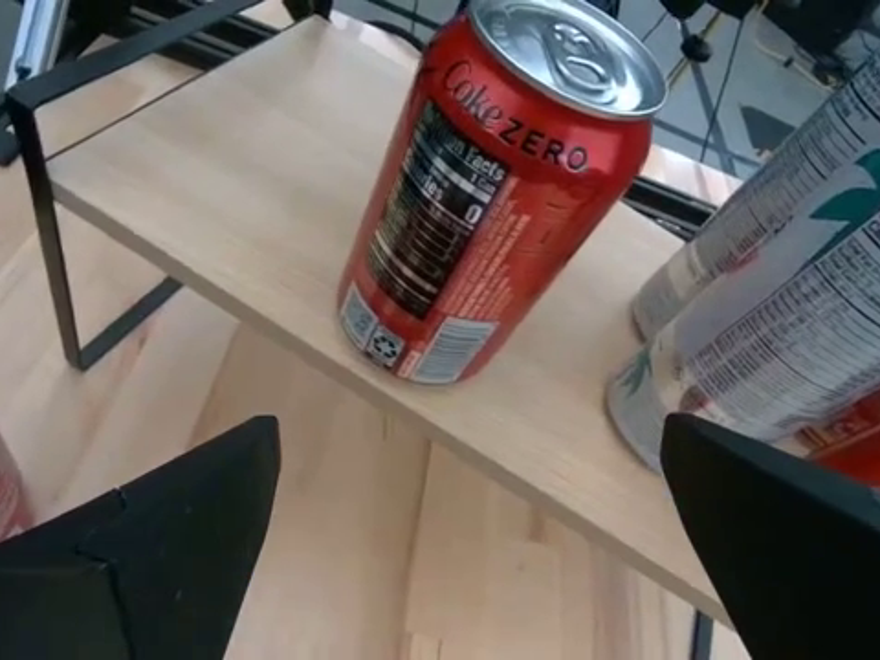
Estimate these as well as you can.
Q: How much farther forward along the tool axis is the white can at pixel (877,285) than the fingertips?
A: Around 0.054 metres
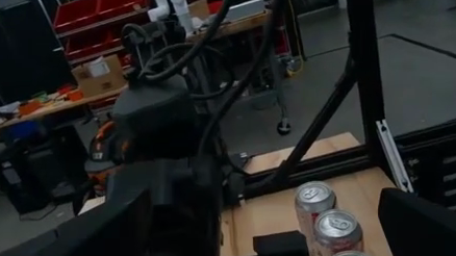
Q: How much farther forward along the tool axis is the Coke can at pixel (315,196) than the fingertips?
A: Around 0.350 metres
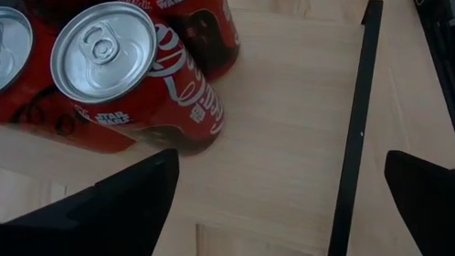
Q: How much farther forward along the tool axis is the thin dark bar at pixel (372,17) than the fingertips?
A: Around 0.148 metres
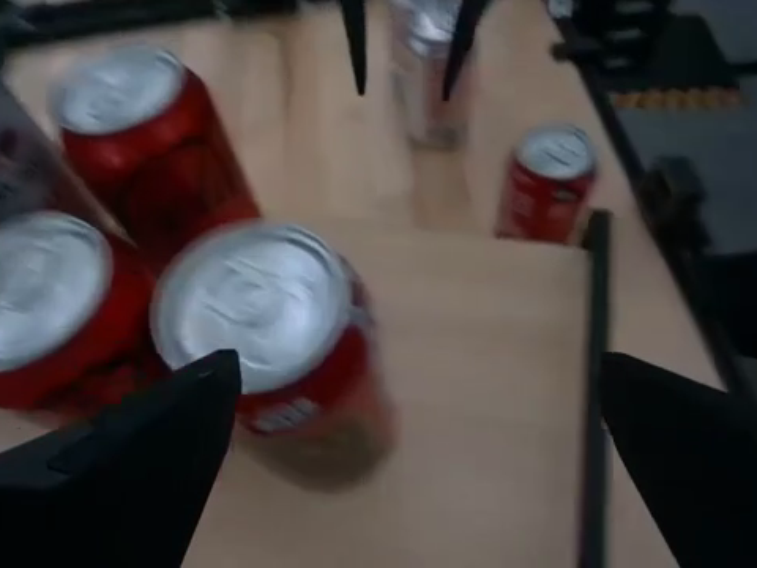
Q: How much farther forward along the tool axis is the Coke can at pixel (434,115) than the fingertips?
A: Around 0.428 metres
